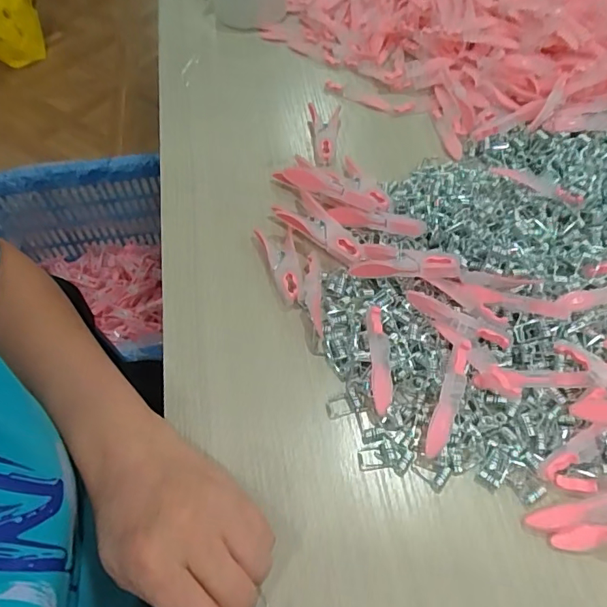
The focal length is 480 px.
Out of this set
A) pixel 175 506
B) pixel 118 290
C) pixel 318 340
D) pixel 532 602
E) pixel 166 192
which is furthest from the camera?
pixel 118 290

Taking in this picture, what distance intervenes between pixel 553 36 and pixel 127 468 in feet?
1.701

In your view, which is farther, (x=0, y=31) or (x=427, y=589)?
(x=0, y=31)

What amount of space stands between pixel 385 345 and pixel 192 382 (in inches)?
5.46

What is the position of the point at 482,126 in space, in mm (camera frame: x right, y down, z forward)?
(168, -166, 448)

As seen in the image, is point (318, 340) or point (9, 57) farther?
point (9, 57)

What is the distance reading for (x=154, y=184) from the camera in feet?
3.145

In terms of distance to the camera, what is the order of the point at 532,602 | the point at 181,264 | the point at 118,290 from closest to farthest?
the point at 532,602 → the point at 181,264 → the point at 118,290

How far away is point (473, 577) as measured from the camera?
0.274m

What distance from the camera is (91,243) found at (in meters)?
1.076

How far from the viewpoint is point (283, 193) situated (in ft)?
1.411

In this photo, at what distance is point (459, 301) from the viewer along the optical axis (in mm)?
347

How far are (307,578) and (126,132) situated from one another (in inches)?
57.34

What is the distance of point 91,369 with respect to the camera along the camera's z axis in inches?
12.20

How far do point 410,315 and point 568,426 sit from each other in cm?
12.5

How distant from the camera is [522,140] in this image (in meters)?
0.434

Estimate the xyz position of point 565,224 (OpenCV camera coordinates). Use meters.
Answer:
(0.214, -0.065, 0.391)

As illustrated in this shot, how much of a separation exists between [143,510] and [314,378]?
5.59 inches

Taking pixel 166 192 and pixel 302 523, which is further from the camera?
pixel 166 192

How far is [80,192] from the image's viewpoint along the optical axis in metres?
0.957

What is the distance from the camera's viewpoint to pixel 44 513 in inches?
9.33

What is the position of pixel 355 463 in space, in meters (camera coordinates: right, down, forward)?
(0.033, 0.102, 0.304)

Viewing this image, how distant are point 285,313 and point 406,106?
266 mm
